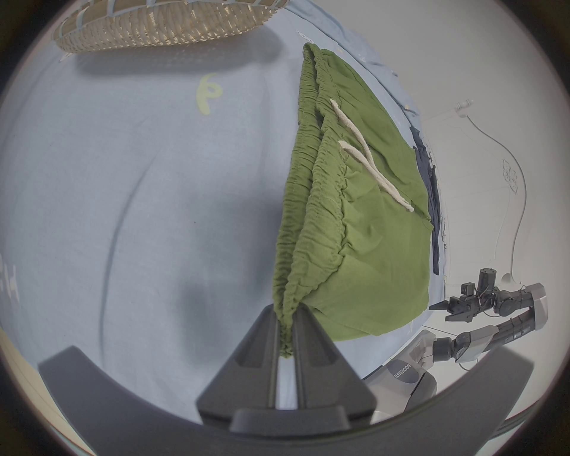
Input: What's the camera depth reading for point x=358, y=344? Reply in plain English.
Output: It's about 14.9 centimetres away.
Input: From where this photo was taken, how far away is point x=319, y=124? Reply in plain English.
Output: 12.9 centimetres, roughly.
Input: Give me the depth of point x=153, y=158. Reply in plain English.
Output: The camera is 7.0 centimetres from point x=153, y=158.
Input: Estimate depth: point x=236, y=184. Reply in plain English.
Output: Roughly 9.7 centimetres.
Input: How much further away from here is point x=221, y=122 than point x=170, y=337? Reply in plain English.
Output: About 3.2 centimetres further away.
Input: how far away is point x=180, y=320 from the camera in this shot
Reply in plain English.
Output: Depth: 6.8 centimetres.
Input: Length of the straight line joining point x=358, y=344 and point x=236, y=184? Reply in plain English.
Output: approx 21.7 centimetres
